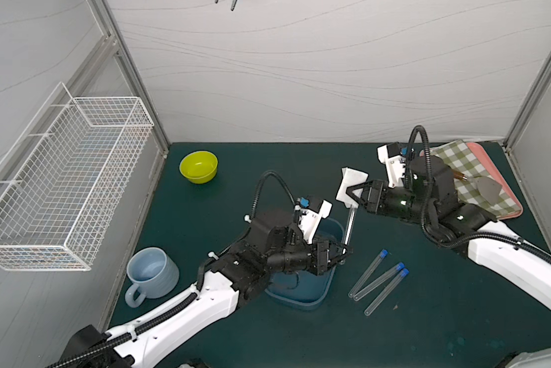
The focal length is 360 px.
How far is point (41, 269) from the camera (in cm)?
60.3
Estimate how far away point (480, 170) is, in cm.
115.8
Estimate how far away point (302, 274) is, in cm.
69.5
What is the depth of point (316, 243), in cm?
67.0
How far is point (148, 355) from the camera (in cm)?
44.0
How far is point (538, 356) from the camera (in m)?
0.591
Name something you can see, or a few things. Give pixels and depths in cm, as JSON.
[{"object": "blue capped test tube", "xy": [384, 254], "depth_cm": 96.8}, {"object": "white wire basket", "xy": [42, 208], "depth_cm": 68.0}, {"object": "wooden handled metal spatula", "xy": [491, 187], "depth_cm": 110.4}, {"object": "blue plastic tub", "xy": [301, 291], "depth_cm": 90.2}, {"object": "yellow green bowl", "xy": [198, 167], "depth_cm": 113.9}]
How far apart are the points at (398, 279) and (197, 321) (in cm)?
54.8
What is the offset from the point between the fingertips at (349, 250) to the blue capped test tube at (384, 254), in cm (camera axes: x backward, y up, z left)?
-21.3, -5.2, -10.7
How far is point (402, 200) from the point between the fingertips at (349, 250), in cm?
16.4
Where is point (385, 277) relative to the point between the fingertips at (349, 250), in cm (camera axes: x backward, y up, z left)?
-16.0, -9.9, -10.0
